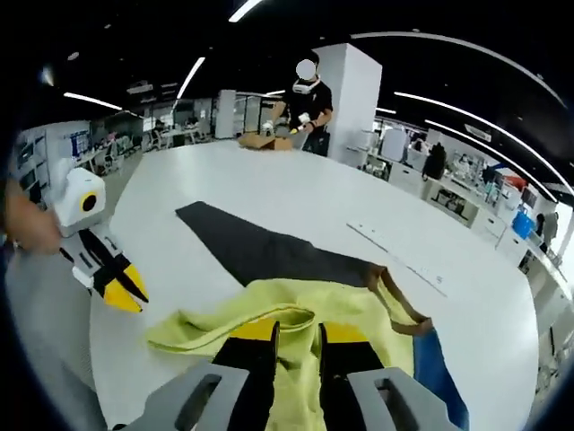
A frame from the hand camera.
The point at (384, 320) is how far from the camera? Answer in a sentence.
The point at (384, 320) sits about 207 mm away.
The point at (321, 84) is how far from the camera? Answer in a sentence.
The point at (321, 84) sits about 1190 mm away.
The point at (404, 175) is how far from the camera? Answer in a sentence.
The point at (404, 175) sits about 1887 mm away.
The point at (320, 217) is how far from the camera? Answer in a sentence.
The point at (320, 217) sits about 466 mm away.
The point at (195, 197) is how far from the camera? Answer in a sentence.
The point at (195, 197) sits about 485 mm away.
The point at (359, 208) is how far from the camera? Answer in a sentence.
The point at (359, 208) sits about 546 mm away.
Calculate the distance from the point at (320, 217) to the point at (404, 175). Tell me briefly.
Roughly 1973 mm in a straight line.
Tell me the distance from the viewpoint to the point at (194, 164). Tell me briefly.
Around 784 mm.
